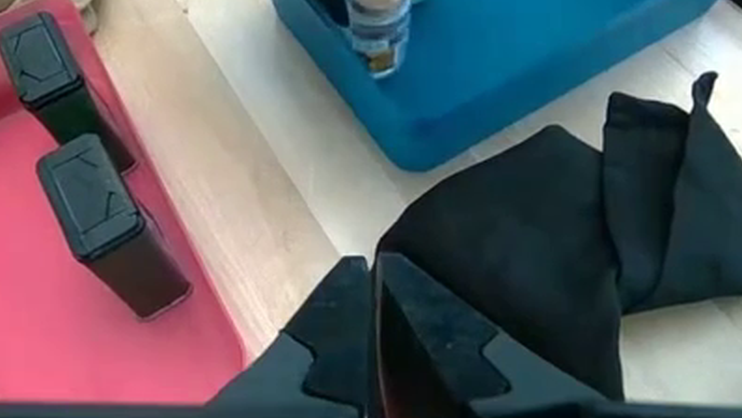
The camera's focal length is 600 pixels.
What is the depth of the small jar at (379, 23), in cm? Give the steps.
Physical span ≈ 3.3 cm
Endpoints: (351, 23), (409, 23)
Apparent span = 409 - 351 = 58 px
Distance = focal length × physical span / apparent span = 600 × 3.3 / 58 = 34.1 cm
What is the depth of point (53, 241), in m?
0.333
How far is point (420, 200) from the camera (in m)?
0.289
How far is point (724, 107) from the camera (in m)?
0.339
